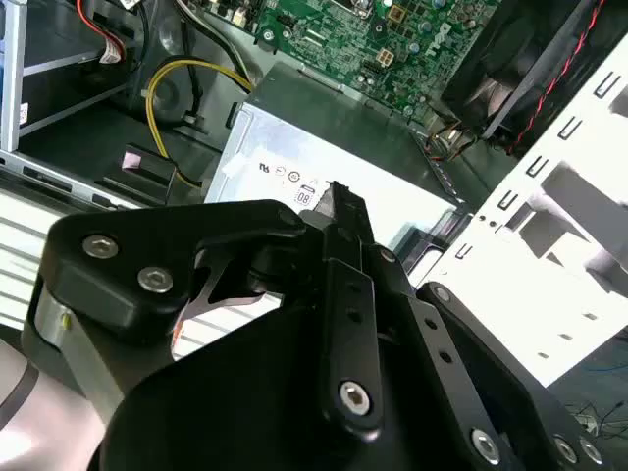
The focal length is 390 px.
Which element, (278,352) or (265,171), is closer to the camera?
(278,352)

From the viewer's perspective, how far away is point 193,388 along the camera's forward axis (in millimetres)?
63

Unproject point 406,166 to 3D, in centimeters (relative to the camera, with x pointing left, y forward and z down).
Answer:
(-5.9, 24.5, -4.2)

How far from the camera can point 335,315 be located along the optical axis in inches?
3.25

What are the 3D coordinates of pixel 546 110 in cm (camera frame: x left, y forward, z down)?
(-11.4, 18.8, -5.9)

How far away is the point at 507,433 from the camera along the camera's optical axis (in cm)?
8.8

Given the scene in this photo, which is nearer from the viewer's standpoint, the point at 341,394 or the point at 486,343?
the point at 341,394

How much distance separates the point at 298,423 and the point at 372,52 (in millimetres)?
310

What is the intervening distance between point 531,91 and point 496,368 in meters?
0.150

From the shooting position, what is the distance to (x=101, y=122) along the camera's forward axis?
0.314 m

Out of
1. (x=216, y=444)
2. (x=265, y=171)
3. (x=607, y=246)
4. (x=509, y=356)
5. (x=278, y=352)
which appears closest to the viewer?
(x=216, y=444)

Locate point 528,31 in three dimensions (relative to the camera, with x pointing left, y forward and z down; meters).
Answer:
(-0.117, 0.208, -0.109)

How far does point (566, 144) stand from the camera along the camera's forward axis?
0.616ft

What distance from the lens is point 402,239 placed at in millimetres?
237

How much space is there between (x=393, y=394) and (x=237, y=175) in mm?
166

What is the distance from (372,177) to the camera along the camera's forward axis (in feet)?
0.713

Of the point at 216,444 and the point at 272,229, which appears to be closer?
the point at 216,444

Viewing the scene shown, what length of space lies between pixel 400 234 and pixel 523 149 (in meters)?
0.079

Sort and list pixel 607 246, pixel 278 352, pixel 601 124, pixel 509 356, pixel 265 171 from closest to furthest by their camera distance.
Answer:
1. pixel 278 352
2. pixel 509 356
3. pixel 265 171
4. pixel 607 246
5. pixel 601 124

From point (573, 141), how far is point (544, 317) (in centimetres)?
36.0

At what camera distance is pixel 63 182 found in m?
0.217

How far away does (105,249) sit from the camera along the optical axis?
3.03 inches

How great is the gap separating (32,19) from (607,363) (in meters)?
2.184
